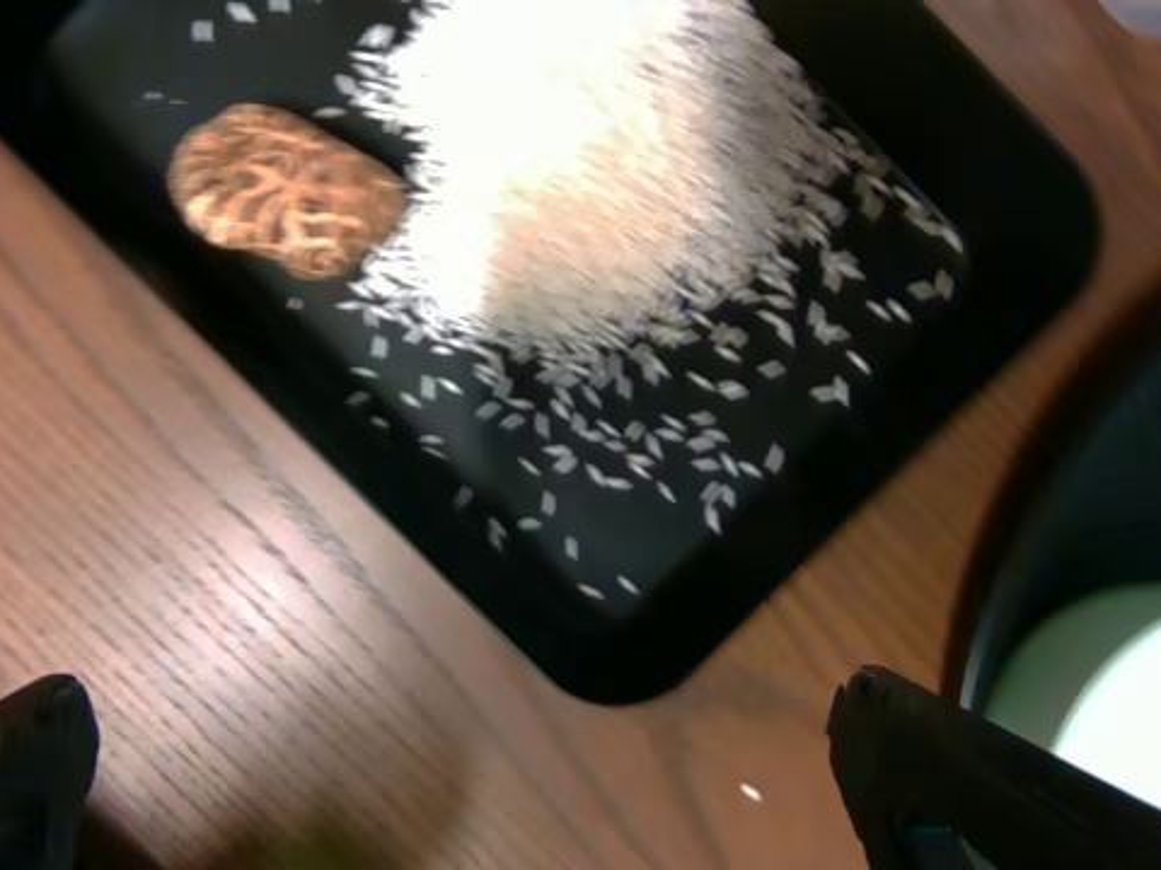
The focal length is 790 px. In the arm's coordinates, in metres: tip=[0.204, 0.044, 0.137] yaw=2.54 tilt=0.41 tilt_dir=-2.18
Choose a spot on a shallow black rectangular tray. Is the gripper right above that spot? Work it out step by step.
Shallow black rectangular tray: at (903, 80)
Going straight down, the gripper lands at: (461, 524)
Error right in the image ~ 0.119 m
Error up in the image ~ 0.125 m
Image right, in the arm's axes = (cos(yaw), sin(yaw)) = (cos(2.54), sin(2.54)) = (-0.824, 0.566)
Image up, in the arm's axes = (-sin(yaw), cos(yaw)) = (-0.566, -0.824)
Move = error right * image right + error up * image up = 0.119 * (-0.824, 0.566) + 0.125 * (-0.566, -0.824) = (-0.169, -0.036) m
Goal = tip + move = (0.204, 0.044) + (-0.169, -0.036) = (0.035, 0.008) m
Distance to move = sqrt((-0.169)**2 + (-0.036)**2) = 0.173 m
Lined up (within 0.02 m)? 0.173 >= 0.02, so no
